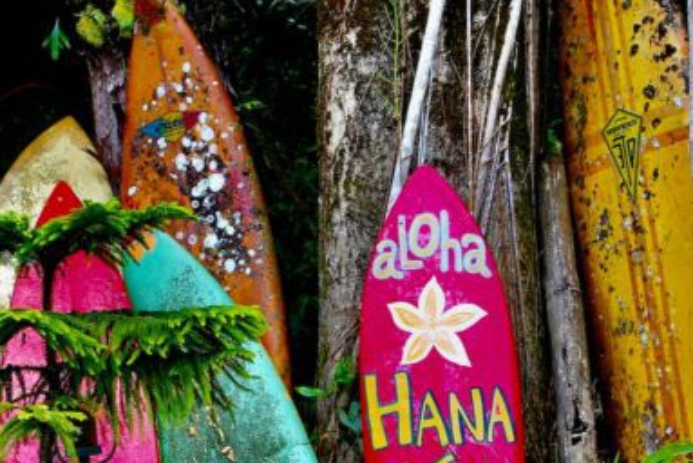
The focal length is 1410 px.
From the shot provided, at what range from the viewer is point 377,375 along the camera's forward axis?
10.7 ft

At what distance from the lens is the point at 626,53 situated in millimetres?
3644

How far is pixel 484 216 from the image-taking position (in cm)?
347

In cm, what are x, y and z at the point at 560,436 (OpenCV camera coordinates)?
(52, 50, 344)

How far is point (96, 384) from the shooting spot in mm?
2703

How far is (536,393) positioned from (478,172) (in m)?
0.56

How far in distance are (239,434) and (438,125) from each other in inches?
36.0

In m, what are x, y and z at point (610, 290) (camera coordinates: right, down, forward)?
(0.66, 0.15, 3.54)

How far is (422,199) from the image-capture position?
3300 mm

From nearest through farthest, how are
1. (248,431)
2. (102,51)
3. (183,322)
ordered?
(183,322)
(248,431)
(102,51)

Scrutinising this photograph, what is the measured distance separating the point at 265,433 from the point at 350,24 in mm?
1081

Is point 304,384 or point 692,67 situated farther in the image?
point 304,384

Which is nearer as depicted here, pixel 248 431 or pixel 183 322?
pixel 183 322

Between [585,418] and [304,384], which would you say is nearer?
[585,418]

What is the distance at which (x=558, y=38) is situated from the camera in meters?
3.80

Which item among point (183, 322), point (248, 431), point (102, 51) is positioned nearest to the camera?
point (183, 322)

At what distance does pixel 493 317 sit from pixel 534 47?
775 mm

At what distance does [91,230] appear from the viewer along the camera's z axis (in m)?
2.66

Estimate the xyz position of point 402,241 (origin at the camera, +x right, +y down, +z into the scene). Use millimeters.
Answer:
(130, 24, 3287)

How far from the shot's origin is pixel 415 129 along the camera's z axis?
11.4ft

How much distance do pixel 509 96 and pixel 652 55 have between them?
0.38m

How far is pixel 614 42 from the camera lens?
3666mm

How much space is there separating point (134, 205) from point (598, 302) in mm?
1231
